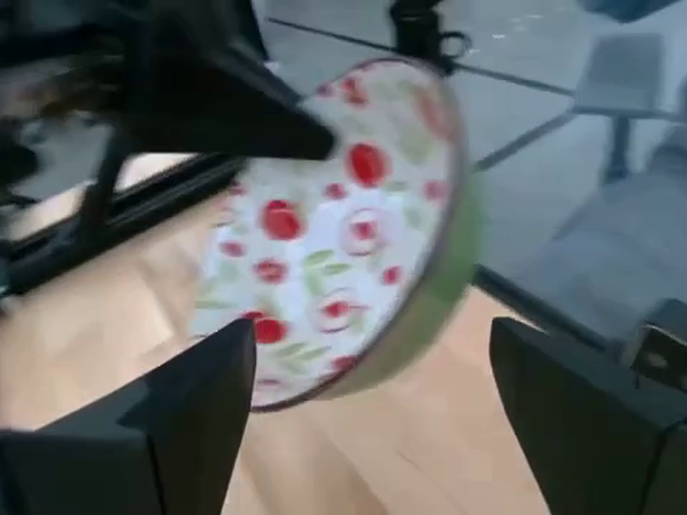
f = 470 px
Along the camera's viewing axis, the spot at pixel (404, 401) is 28.9 centimetres out.
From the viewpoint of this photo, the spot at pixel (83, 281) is 44.3 centimetres away.
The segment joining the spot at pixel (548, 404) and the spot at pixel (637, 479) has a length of 2.1 centimetres.
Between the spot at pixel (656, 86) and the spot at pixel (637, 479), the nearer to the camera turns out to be the spot at pixel (637, 479).
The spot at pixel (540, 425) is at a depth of 8.6 centimetres.
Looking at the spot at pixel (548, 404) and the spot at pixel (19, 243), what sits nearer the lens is the spot at pixel (548, 404).
